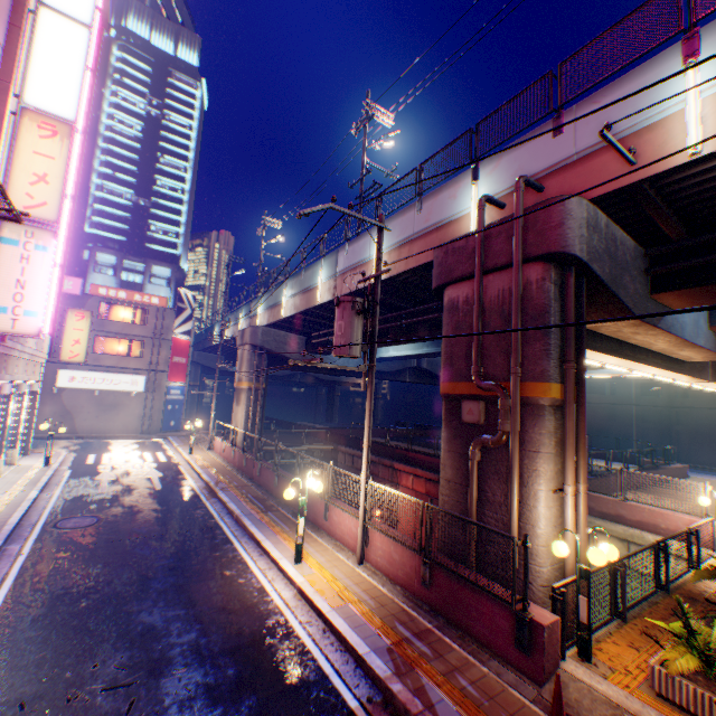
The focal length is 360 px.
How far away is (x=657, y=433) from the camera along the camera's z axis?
4084 cm

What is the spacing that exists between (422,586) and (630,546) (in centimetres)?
1059

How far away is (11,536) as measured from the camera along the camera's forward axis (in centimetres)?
1045

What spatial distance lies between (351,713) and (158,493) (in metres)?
13.3

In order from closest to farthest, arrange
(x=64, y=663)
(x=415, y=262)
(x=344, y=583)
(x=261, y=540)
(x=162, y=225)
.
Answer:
1. (x=64, y=663)
2. (x=344, y=583)
3. (x=261, y=540)
4. (x=415, y=262)
5. (x=162, y=225)

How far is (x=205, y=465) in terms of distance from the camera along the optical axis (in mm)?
20672

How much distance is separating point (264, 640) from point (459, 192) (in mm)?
12724

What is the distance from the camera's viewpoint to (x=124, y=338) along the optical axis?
31.9 meters

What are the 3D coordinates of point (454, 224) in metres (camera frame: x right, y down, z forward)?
(3.13, -4.32, 11.58)

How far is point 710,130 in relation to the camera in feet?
21.4

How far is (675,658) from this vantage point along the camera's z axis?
5367mm

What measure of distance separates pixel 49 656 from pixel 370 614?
18.7 feet

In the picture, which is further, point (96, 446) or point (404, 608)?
point (96, 446)

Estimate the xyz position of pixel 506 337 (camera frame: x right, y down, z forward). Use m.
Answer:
(3.59, -0.50, 8.68)

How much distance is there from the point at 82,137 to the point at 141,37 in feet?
187

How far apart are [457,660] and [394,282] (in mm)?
12336

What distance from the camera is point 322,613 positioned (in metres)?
7.52

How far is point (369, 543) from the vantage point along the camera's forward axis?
32.3 ft

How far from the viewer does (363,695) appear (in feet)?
18.7

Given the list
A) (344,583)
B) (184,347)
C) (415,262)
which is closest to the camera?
(344,583)

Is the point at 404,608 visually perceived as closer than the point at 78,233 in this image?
Yes

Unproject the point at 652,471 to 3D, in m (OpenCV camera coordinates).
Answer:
(19.02, 7.33, 23.09)

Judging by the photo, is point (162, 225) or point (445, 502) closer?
point (445, 502)
